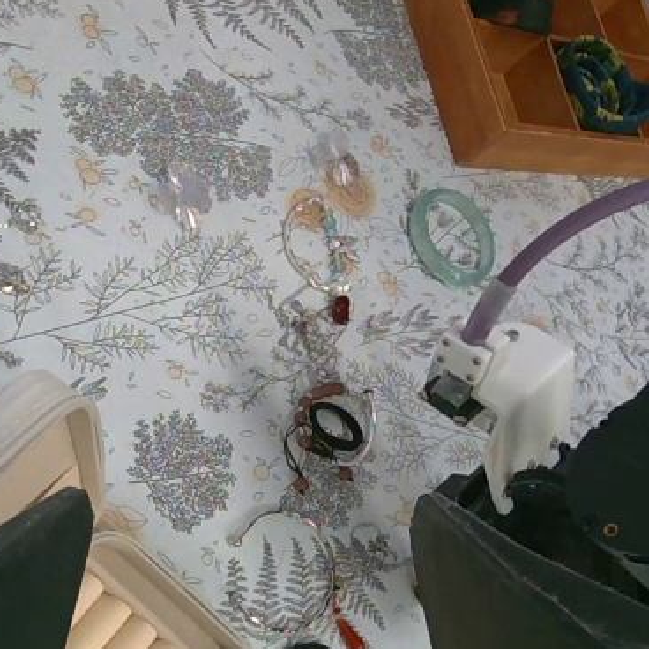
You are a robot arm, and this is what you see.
Which half of the picture (left or right) would you mask so that the lid located at (x=37, y=408) stays visible?
A. right
B. left
A
If the lid located at (x=37, y=408) were moved to the opposite side of the gripper, would it then be to the right of the gripper from the camera's view?
A. yes
B. no
A
